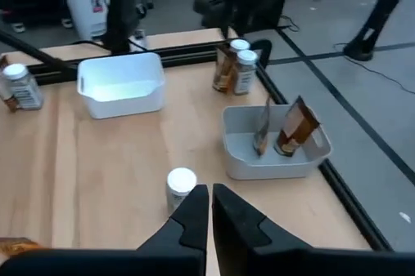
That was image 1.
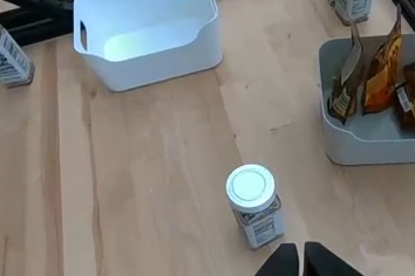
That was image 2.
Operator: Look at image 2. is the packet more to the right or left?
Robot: right
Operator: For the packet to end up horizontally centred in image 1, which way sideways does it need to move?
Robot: left
